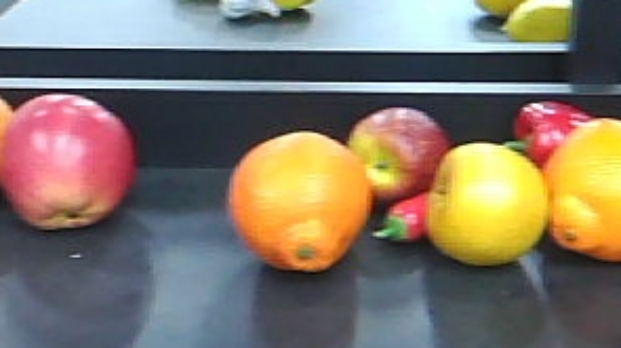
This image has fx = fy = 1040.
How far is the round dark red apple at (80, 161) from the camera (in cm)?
73.7
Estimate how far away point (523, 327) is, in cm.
65.0
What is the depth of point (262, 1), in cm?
128.1
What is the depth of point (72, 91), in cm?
85.9
